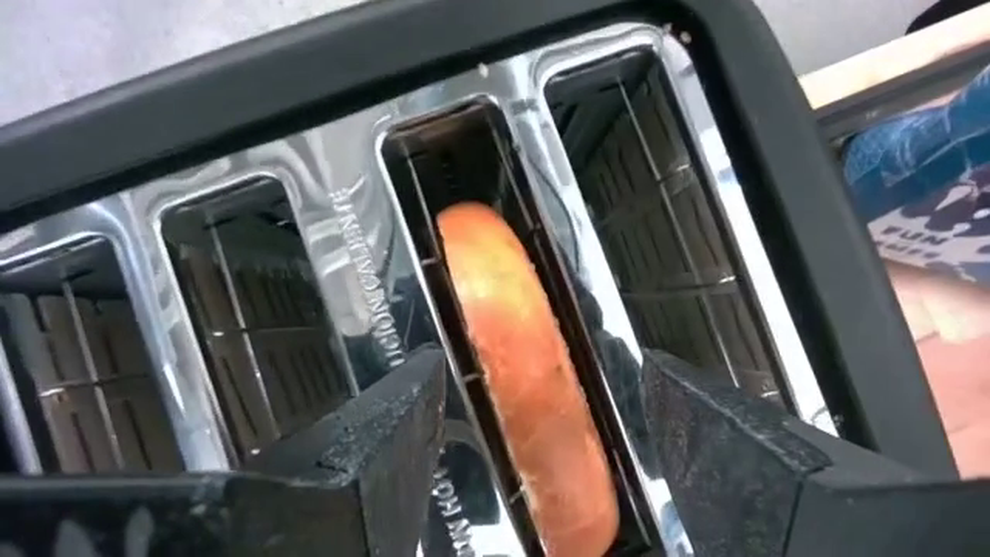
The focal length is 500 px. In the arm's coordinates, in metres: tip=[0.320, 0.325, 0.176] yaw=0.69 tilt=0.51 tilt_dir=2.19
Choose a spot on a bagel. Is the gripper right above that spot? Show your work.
Bagel: pixel (518, 386)
Spot straight below the gripper: (541, 369)
Error right in the picture ≈ -0.005 m
Error up in the picture ≈ -0.004 m
Picture right, in the arm's axes = (cos(yaw), sin(yaw)) = (cos(0.69), sin(0.69)) = (0.771, 0.637)
Picture up, in the arm's axes = (-sin(yaw), cos(yaw)) = (-0.637, 0.771)
Move = error right × picture right + error up × picture up = -0.005 × (0.771, 0.637) + (-0.004) × (-0.637, 0.771) = (-0.001, -0.006) m
Target = tip + move = (0.320, 0.325) + (-0.001, -0.006) = (0.319, 0.319) m
Distance to move = √((-0.001)² + (-0.006)²) = 0.006 m
Lined up (within 0.02 m)? 0.006 < 0.02, so yes
